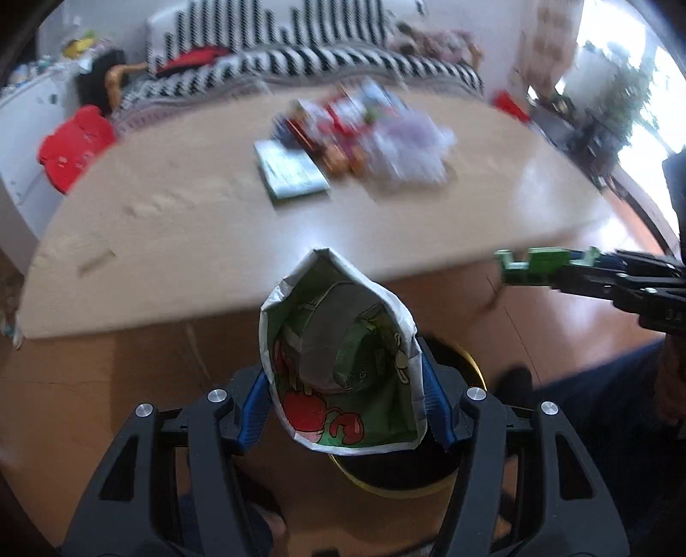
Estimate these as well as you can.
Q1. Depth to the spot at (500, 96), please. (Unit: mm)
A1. It's about 1573 millimeters away.

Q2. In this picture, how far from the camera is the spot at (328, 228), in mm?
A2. Somewhere near 240 millimeters.

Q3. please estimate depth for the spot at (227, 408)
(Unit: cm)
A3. 7.0 centimeters or so.

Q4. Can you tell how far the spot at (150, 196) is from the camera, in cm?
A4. The depth is 26.5 centimeters.

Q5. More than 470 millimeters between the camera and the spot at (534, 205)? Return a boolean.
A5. false

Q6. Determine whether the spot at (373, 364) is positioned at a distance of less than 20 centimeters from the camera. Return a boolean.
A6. true

